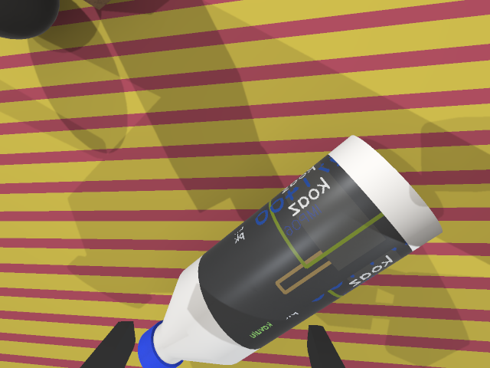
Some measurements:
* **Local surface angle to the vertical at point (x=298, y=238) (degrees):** 61
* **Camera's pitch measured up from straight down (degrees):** 15
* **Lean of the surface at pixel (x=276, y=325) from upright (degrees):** 63
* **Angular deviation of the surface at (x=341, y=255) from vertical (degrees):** 88
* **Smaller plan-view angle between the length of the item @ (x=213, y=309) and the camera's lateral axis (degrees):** 42
